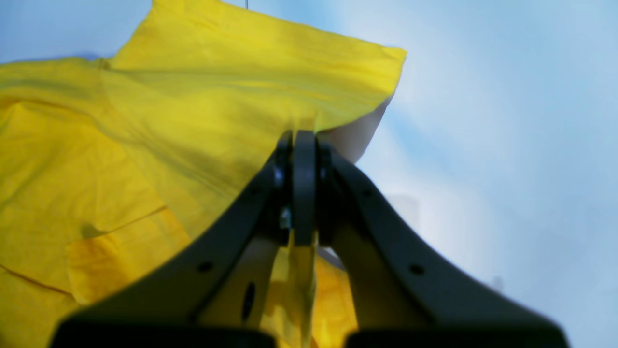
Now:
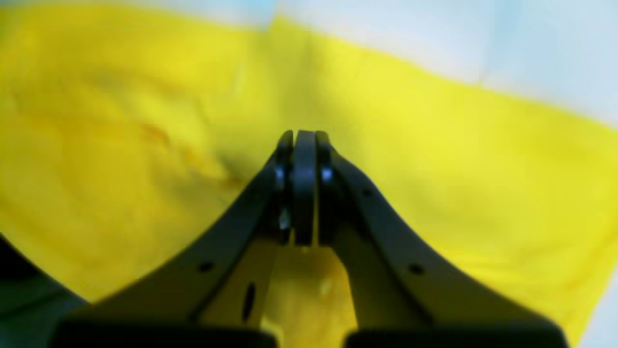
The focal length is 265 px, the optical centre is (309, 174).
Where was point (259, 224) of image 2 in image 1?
on the gripper
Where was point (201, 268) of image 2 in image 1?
on the gripper
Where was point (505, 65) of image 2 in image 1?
hidden
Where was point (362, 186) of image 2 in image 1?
on the gripper
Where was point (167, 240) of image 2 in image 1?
out of view
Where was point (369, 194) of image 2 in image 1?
on the gripper
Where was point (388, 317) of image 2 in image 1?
on the gripper
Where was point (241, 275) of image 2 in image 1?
on the gripper
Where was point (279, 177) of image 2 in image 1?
on the gripper
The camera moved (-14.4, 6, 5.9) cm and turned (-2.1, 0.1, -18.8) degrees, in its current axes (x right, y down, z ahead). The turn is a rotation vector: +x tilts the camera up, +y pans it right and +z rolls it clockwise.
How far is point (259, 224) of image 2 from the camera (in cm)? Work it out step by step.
In image 1: it moves with the camera, so can't triangulate
Estimated depth ≈ 7.3 cm
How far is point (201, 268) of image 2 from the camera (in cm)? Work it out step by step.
In image 1: it moves with the camera, so can't triangulate
Estimated depth ≈ 5.9 cm
